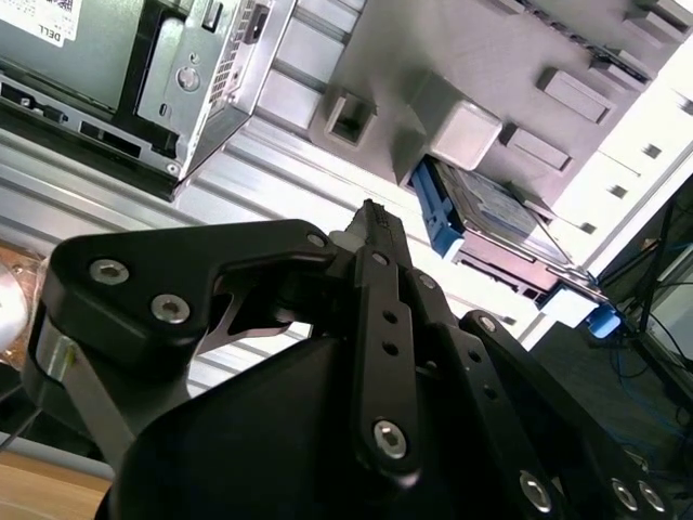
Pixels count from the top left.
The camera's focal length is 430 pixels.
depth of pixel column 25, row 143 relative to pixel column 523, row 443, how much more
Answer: Approximately 28.8 centimetres.
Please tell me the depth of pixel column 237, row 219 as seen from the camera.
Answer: Approximately 39.3 centimetres.
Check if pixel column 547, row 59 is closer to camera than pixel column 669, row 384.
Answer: Yes.
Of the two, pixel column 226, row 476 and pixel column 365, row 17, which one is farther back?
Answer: Pixel column 365, row 17.
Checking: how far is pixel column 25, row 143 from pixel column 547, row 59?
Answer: Approximately 42.8 centimetres.
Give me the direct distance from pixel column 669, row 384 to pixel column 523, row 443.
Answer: Approximately 126.3 centimetres.
